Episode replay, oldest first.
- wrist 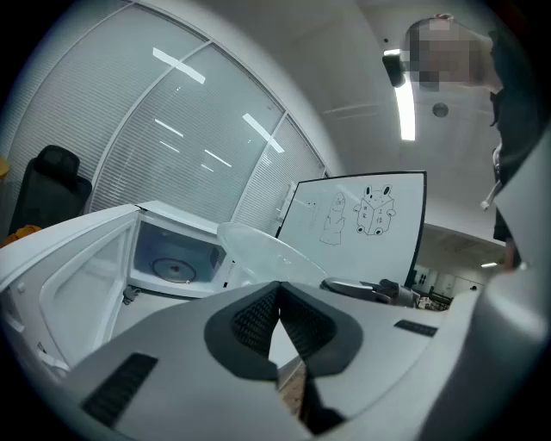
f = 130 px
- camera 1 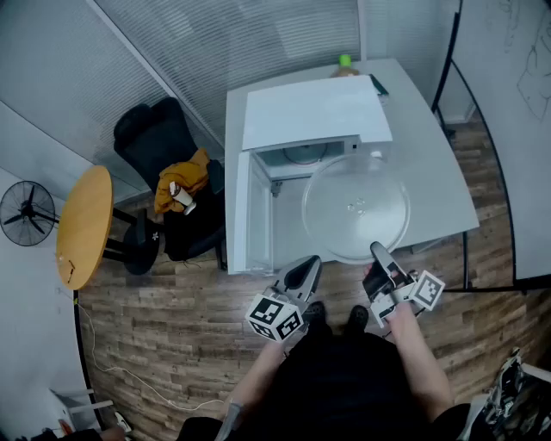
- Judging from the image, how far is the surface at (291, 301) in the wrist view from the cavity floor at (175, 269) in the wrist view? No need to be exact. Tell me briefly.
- Somewhere around 0.5 m.
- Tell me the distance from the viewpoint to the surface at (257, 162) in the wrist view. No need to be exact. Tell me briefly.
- Roughly 1.2 m from the viewpoint.
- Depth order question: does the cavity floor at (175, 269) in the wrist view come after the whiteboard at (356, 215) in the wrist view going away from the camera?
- No.
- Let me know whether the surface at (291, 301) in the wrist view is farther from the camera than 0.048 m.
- Yes.
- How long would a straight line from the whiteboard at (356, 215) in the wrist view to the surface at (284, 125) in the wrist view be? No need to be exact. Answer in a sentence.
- They're about 1.3 m apart.
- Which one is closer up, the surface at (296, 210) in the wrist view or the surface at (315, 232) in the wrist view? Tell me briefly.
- The surface at (315, 232) in the wrist view, I think.
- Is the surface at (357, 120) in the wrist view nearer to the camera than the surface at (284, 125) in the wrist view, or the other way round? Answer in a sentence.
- The surface at (284, 125) in the wrist view is the nearer one.
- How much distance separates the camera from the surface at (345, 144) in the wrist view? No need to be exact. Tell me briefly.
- Maybe 2.1 m.
